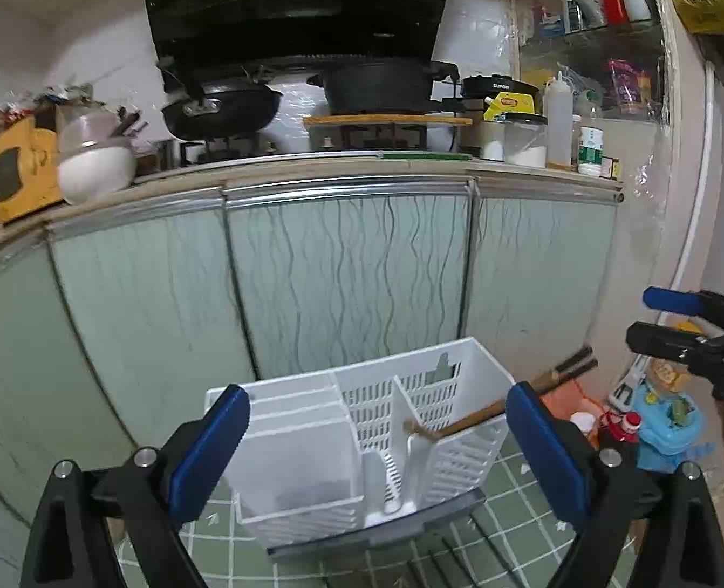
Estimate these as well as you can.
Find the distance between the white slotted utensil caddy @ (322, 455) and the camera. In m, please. Approximately 0.215 metres.
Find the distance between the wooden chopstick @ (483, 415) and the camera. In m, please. Approximately 0.210 metres.
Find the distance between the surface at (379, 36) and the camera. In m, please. Approximately 0.599 metres.
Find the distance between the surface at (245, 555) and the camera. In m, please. Approximately 0.251 metres.
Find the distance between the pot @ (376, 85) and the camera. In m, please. Approximately 0.668 metres.
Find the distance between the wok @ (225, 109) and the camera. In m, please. Approximately 0.612 metres.
